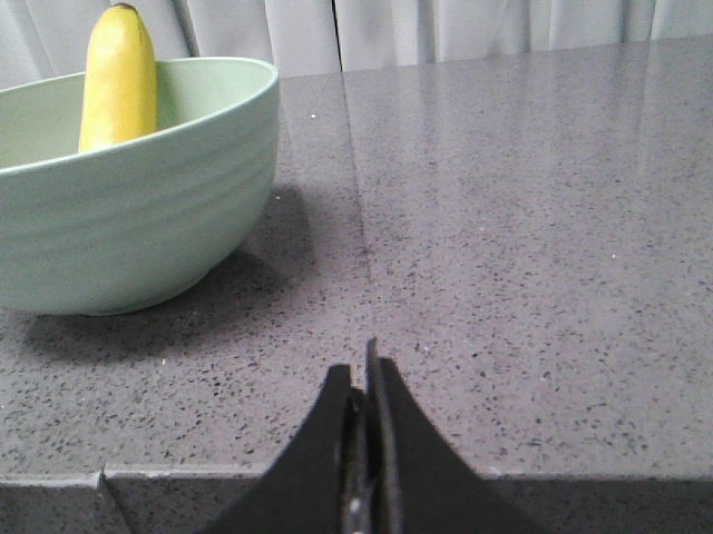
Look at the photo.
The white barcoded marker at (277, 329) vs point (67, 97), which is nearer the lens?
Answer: I can't spot any white barcoded marker.
